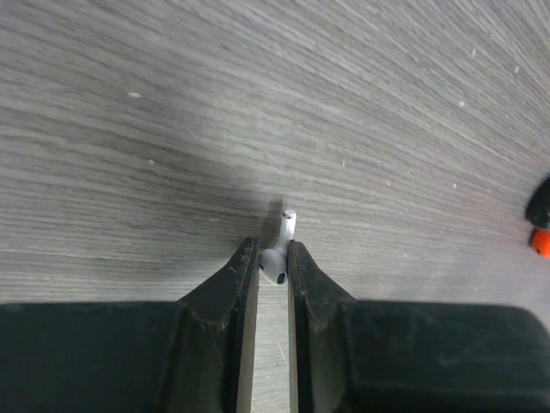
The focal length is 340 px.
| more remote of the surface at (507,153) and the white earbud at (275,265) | The surface at (507,153). |
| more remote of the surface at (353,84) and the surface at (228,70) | The surface at (353,84). |
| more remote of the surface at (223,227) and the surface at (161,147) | The surface at (223,227). |
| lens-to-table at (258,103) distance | 12.1 cm. |
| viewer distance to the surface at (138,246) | 12.5 cm. |
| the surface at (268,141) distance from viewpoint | 13.1 cm. |
